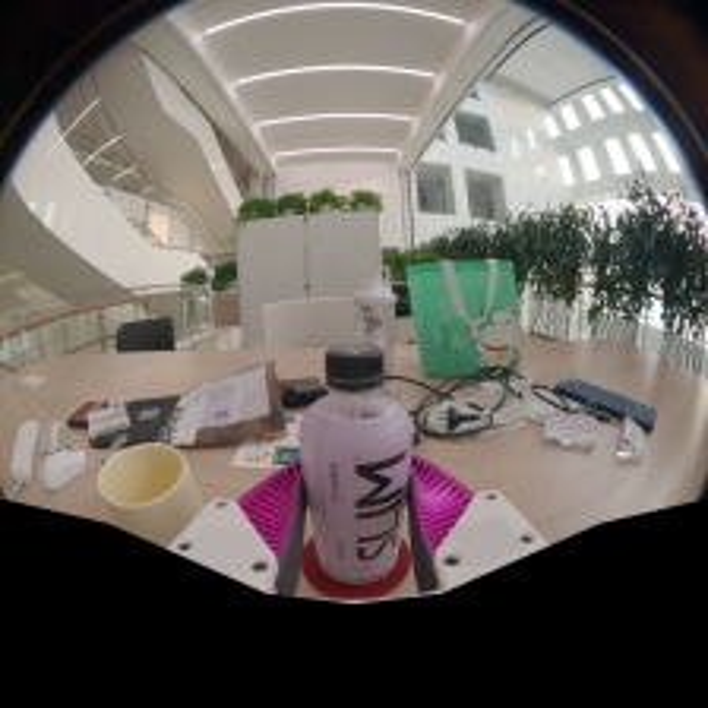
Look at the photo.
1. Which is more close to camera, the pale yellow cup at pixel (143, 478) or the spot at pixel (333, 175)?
The pale yellow cup at pixel (143, 478) is in front.
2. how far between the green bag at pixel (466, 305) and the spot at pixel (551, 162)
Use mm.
About 5965 mm.
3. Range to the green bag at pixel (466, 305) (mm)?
550 mm, roughly.
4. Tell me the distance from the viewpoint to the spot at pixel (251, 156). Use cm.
Roughly 549.4 cm from the viewpoint.
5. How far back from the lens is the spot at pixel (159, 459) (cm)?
Roughly 19.0 cm.
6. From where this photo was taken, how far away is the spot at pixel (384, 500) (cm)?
About 11.5 cm.
